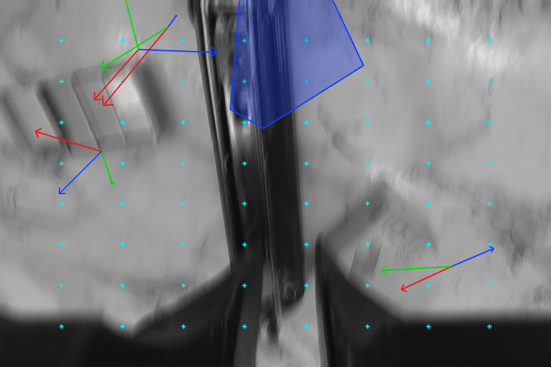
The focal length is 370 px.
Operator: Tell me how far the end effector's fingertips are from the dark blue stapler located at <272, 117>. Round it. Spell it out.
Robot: two inches
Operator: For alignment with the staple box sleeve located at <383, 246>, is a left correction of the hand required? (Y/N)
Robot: N
